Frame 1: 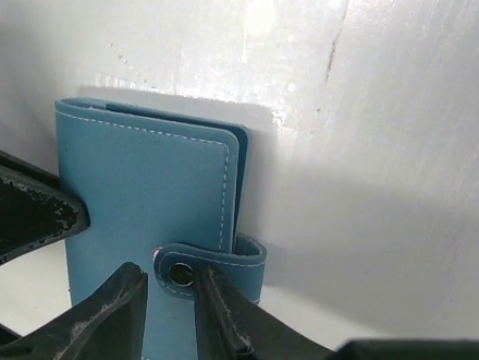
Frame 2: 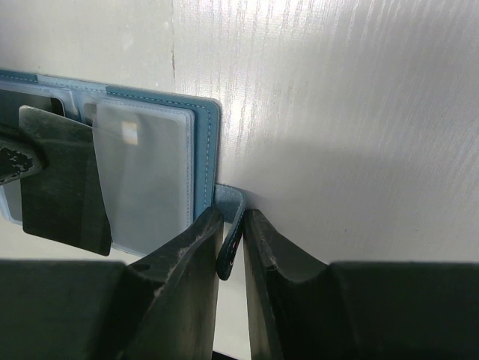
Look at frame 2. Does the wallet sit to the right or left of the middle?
Left
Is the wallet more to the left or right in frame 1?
Left
